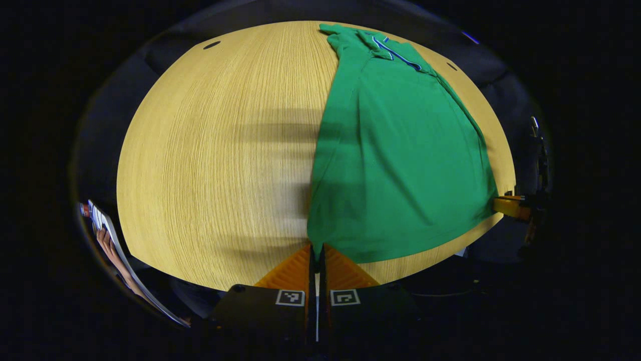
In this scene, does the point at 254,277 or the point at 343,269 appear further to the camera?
the point at 254,277

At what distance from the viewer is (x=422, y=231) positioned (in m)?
0.168

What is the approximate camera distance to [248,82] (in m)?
0.164

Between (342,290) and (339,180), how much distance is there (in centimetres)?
11.9

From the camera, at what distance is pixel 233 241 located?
0.138 meters

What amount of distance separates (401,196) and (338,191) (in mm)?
77

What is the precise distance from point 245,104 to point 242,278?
23.1 cm

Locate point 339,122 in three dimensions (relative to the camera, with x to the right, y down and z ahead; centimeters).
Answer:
(2.3, -8.1, 17.3)

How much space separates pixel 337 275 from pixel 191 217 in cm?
16.4

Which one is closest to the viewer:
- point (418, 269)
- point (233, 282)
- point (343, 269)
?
point (343, 269)

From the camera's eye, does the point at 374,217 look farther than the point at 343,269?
Yes

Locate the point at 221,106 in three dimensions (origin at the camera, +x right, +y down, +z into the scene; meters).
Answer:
(-0.126, -0.113, 0.154)

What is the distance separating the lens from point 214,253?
0.433 feet

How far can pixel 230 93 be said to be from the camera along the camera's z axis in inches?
6.25

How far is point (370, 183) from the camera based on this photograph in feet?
0.543

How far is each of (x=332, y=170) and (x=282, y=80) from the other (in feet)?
0.517

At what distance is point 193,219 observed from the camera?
13.3cm

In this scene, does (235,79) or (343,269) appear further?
(235,79)

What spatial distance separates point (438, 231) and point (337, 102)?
240 mm

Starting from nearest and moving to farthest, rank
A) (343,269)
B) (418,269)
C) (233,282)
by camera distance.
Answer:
(343,269), (233,282), (418,269)

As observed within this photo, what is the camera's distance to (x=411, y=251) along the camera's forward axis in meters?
0.162

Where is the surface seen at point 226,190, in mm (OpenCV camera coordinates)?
(-95, 8, 143)

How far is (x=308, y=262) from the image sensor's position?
0.110 m
